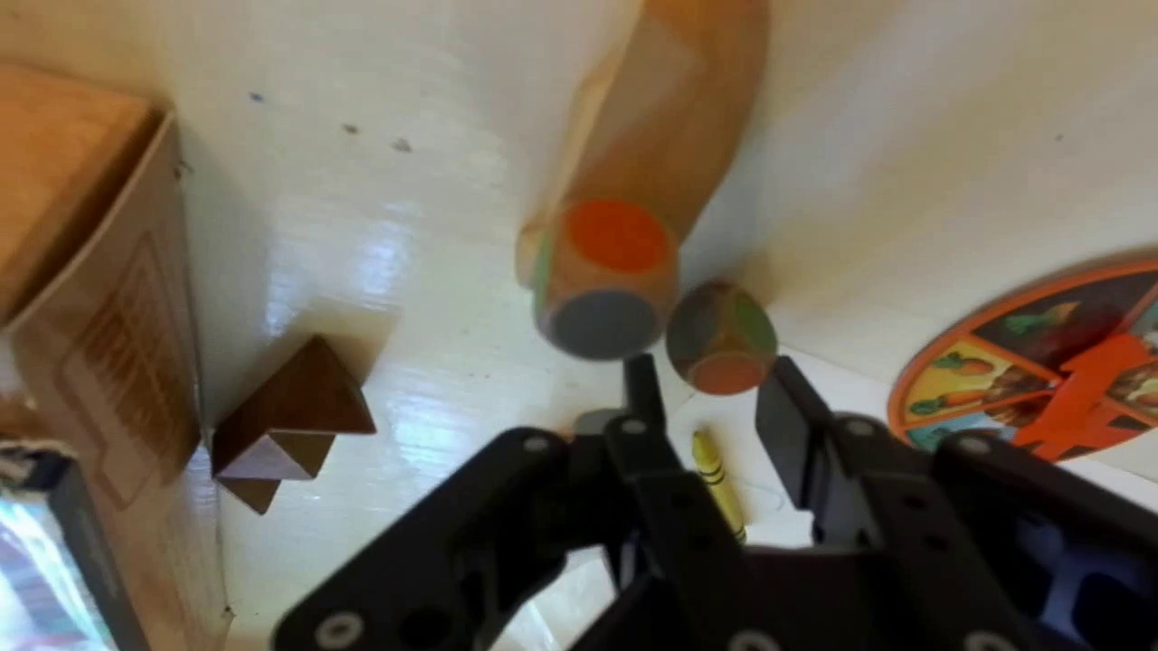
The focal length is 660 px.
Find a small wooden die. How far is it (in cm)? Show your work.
Location: (720, 338)
Edge pixels: (701, 284), (738, 394)
Span in pixels = √((738 − 701)² + (394 − 284)²) = 116 px
True span ≈ 2.6 cm
Depth = focal length × true span / span in pixels = 660 × 2.6 / 116 = 14.8 cm
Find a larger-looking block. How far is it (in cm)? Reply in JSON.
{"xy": [609, 289], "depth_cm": 9.2}
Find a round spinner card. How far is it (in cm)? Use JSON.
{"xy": [1040, 371], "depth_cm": 17.4}
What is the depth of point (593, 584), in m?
0.31
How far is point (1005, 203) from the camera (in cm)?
13.7
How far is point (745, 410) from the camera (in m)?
0.19
